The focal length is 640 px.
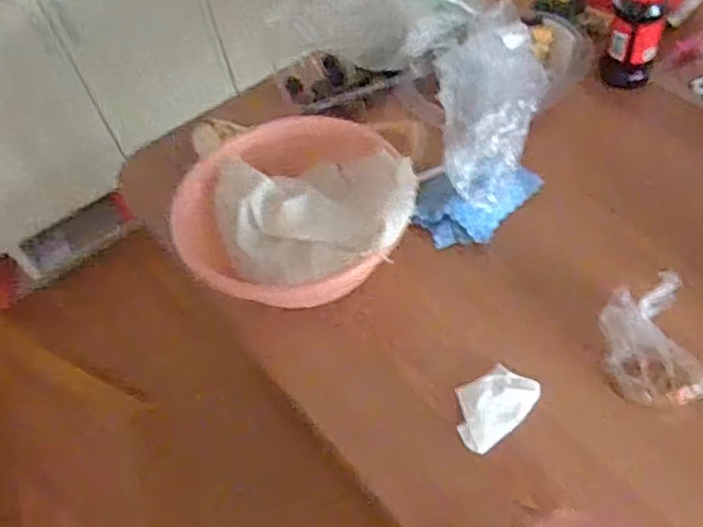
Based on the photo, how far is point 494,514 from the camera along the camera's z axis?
20.49 inches

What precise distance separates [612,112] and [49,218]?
4.206ft

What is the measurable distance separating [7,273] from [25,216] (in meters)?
0.154

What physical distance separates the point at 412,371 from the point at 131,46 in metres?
1.065

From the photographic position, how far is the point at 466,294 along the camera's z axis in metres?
0.653

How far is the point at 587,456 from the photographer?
1.810 ft

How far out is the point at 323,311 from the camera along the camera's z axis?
2.111 feet

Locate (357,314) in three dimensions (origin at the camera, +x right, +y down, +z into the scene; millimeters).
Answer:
(7, 51, 645)

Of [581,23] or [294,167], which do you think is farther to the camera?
[581,23]

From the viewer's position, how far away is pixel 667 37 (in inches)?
32.90

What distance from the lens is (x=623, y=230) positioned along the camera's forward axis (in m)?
0.654

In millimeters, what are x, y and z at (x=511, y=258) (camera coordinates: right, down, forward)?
(168, -6, 665)

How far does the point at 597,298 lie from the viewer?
0.623 metres

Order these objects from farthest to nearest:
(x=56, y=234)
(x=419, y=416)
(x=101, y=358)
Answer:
1. (x=101, y=358)
2. (x=56, y=234)
3. (x=419, y=416)

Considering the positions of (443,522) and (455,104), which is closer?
(443,522)

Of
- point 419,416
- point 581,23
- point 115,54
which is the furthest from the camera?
point 115,54

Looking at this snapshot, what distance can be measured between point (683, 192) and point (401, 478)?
18.82 inches

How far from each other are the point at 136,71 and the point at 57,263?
0.520m

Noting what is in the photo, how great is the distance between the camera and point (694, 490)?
1.740ft

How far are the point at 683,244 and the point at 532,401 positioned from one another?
321 millimetres

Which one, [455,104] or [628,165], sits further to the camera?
[628,165]

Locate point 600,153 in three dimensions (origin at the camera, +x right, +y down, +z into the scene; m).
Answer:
(0.310, -0.137, 0.782)

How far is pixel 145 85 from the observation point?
4.727 ft
